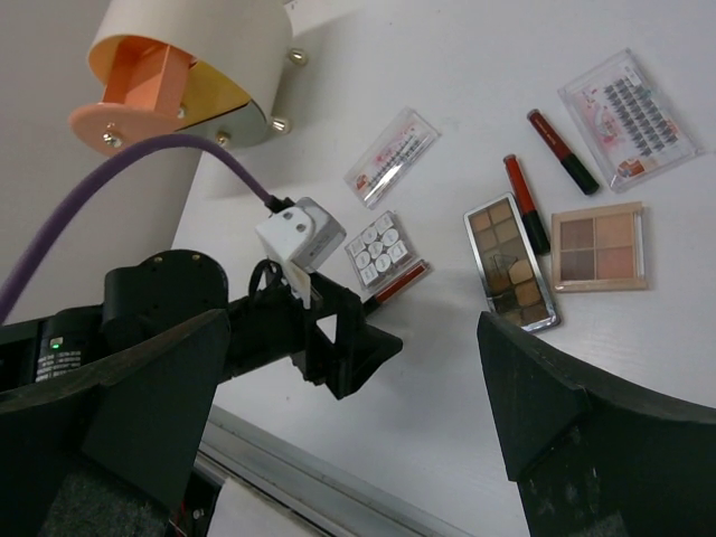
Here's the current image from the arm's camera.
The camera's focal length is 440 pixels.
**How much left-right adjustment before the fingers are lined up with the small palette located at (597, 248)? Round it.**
0.19 meters to the right

